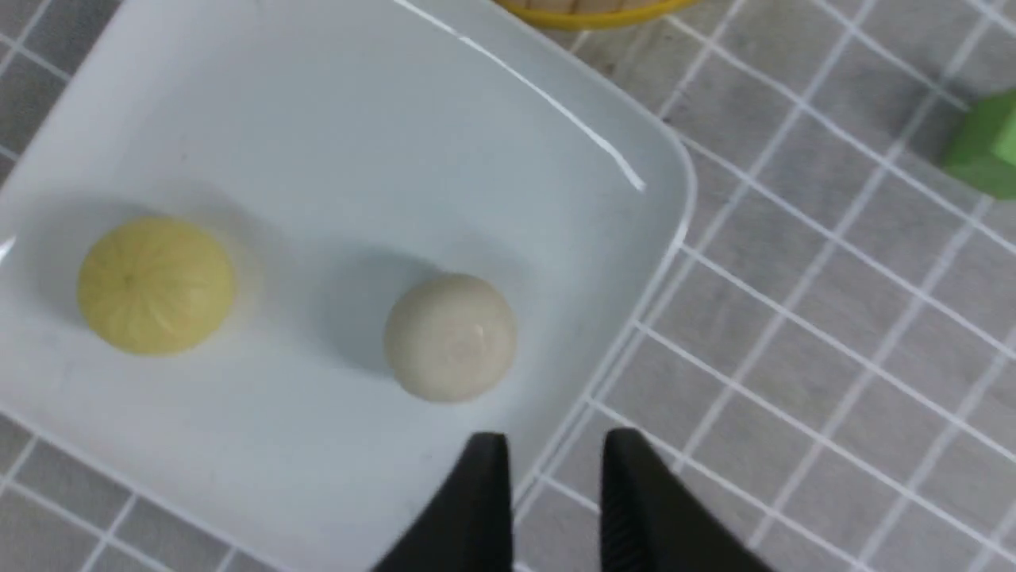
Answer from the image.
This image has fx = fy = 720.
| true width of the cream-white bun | 2.0 inches |
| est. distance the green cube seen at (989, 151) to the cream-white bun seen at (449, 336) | 8.7 inches |
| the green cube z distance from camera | 11.0 inches |
